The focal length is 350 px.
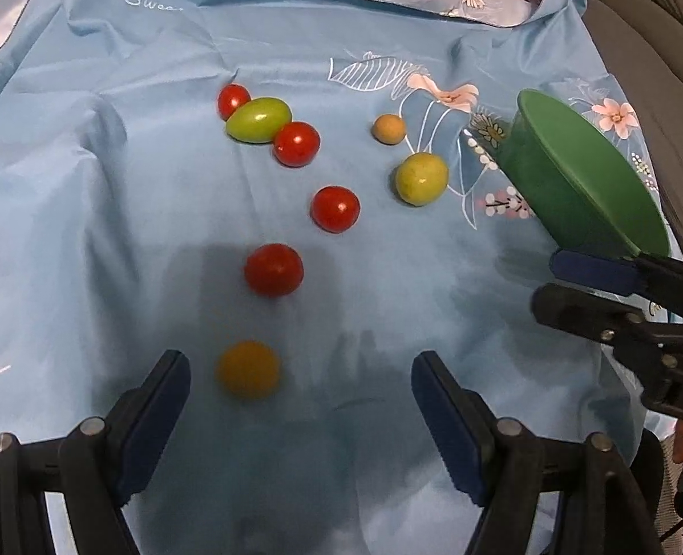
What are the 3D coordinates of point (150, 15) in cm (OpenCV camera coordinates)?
(-23.1, -33.1, 29.7)

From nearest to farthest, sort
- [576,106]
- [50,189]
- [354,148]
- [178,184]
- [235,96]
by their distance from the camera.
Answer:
[50,189]
[178,184]
[235,96]
[354,148]
[576,106]

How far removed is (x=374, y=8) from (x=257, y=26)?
0.256 m

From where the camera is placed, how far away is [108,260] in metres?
0.139

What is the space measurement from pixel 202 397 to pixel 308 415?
0.049 m

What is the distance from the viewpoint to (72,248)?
128 millimetres

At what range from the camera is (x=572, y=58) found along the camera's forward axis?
0.546m

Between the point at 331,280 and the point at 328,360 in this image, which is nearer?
the point at 328,360

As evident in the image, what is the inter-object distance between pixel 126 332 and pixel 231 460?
7.3 centimetres

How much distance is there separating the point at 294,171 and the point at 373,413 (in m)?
0.160

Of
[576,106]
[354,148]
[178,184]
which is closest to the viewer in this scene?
[178,184]

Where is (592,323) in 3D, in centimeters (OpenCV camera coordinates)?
(10.1, 1.9, 11.3)

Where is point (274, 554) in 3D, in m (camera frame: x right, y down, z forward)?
(-0.024, 0.115, 0.109)

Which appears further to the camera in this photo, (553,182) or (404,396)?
(553,182)

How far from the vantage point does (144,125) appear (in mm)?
206

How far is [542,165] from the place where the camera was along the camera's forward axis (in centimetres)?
21.1

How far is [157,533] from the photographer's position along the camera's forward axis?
9.9 cm

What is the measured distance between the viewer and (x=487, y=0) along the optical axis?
1.519 feet

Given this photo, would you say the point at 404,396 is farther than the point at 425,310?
No

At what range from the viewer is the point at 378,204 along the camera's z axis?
0.763 feet

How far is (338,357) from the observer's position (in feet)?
0.559

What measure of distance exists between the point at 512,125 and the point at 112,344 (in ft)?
1.023

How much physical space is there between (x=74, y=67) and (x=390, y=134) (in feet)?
1.020
